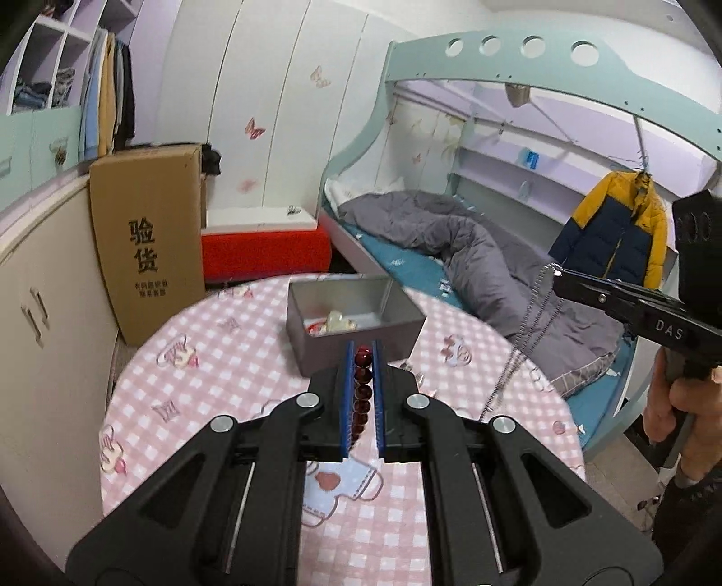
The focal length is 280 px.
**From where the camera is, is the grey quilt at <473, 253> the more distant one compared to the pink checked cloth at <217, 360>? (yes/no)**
yes

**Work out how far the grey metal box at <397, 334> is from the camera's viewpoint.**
The depth is 0.305 m.

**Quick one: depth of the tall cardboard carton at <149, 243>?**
0.801 m, roughly.

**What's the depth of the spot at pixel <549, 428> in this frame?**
Close to 0.262 m.

